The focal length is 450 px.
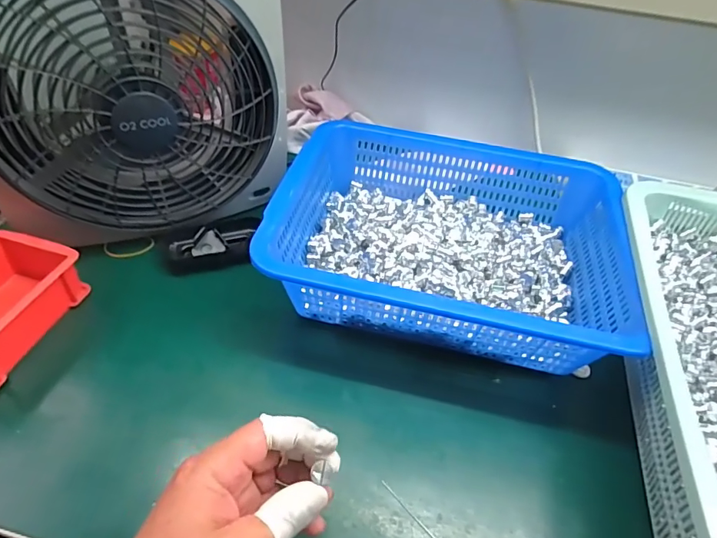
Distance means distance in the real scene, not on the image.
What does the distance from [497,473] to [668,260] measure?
29.3 cm

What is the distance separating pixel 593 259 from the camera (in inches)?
18.82

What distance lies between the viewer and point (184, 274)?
506 millimetres

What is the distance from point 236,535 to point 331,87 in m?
0.60

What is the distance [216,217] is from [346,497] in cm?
34.9

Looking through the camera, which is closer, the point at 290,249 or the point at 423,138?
the point at 290,249

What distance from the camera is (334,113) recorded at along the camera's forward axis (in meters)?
0.66

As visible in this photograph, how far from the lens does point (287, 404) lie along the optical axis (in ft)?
1.35

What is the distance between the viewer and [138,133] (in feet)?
1.42

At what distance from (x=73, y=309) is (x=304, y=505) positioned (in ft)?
1.11

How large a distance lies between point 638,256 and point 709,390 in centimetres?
12.2

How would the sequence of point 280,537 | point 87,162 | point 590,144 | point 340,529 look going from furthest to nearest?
1. point 590,144
2. point 87,162
3. point 340,529
4. point 280,537

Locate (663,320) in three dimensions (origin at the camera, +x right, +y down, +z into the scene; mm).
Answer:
(239, 40, 354)

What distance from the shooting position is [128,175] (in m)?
0.47

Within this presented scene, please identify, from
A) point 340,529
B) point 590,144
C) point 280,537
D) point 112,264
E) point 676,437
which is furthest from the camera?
point 590,144

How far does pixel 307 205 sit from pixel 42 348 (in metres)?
0.29

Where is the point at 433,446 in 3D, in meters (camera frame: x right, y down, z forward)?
(0.064, 0.152, 0.386)

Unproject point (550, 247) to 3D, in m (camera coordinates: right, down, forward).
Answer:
(0.219, -0.025, 0.514)

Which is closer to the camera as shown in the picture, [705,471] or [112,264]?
[705,471]

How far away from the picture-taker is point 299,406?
16.13 inches

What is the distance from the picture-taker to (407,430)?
395mm

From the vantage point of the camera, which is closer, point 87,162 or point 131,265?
point 87,162

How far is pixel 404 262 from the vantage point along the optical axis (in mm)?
447
